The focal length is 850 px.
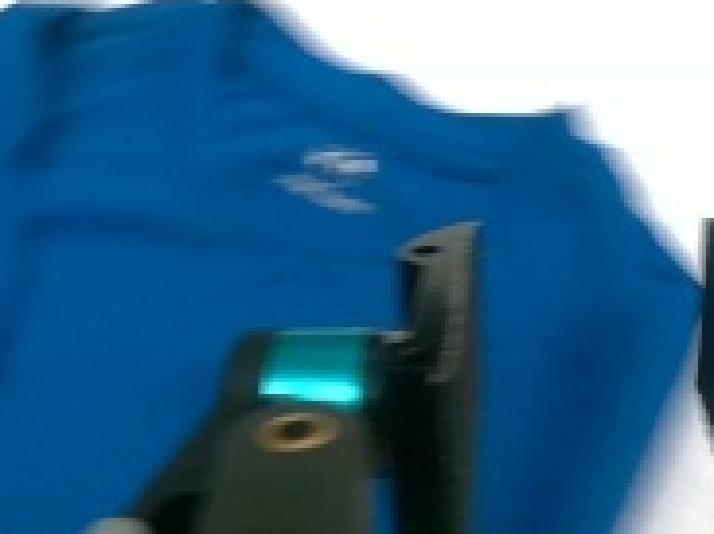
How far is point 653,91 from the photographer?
244 millimetres

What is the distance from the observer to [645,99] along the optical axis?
0.799 feet

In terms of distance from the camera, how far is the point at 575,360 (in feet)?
0.625

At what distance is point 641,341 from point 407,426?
12.1cm

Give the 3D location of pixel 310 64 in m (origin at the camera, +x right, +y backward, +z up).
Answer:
(-0.013, -0.276, 0.064)

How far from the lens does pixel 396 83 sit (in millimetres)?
264

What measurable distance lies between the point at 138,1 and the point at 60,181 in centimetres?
7.6

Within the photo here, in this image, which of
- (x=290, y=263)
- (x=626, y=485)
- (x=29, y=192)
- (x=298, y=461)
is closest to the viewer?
(x=298, y=461)

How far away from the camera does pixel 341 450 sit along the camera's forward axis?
7.0 cm

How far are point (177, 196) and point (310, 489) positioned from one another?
0.653 ft

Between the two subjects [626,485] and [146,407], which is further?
[146,407]

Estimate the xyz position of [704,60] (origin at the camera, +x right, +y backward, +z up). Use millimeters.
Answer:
(106, -248, 64)

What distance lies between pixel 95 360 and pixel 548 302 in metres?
0.116

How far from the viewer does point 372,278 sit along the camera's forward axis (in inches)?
8.76

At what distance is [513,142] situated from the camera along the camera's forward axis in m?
0.236

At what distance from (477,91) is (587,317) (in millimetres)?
94

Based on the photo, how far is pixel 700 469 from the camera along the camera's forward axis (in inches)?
6.93

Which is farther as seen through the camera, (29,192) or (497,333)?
(29,192)

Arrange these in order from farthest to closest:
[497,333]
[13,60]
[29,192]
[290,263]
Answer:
[13,60] → [29,192] → [290,263] → [497,333]

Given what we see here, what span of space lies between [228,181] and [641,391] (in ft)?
0.437

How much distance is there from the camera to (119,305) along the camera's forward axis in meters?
0.239

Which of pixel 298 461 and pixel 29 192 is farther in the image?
pixel 29 192

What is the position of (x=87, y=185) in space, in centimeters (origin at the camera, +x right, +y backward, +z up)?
(-7.7, -26.7, 2.4)
